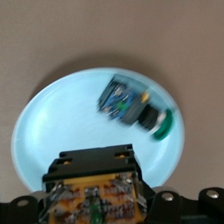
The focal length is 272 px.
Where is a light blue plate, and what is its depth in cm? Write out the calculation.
Location: (61, 120)
Endpoints: (13, 131), (183, 126)
Apparent size = sqrt((183 - 13)**2 + (131 - 126)**2) = 170 px
True size ~ 18.1 cm
Depth = focal length * true size / apparent size = 272 * 18.1 / 170 = 29.0 cm
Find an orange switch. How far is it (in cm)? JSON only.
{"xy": [93, 193], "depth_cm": 10.6}
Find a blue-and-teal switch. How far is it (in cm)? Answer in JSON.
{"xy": [130, 105], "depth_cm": 27.4}
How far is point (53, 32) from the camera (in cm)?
26.8
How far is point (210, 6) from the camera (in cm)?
28.3
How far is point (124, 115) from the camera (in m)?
0.275
